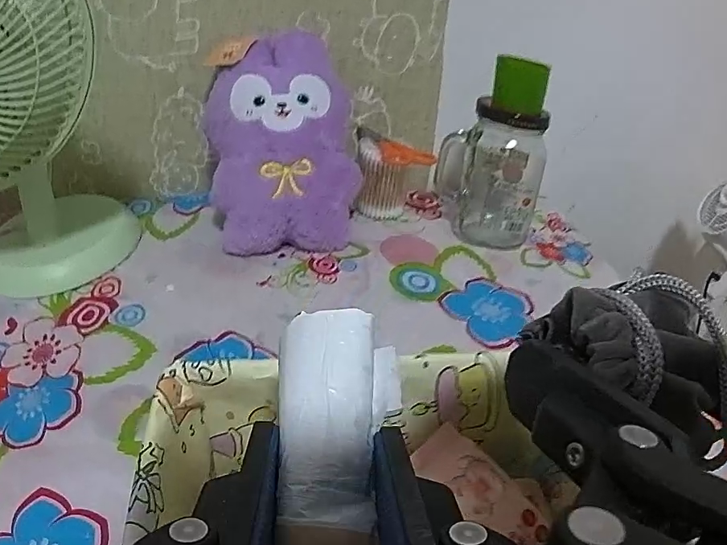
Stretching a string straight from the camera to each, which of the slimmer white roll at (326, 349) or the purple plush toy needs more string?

the purple plush toy

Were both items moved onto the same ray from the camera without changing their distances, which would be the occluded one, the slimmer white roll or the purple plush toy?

the purple plush toy

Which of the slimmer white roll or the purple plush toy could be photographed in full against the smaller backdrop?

the slimmer white roll

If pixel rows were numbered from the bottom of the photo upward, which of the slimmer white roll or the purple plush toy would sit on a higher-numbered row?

the purple plush toy

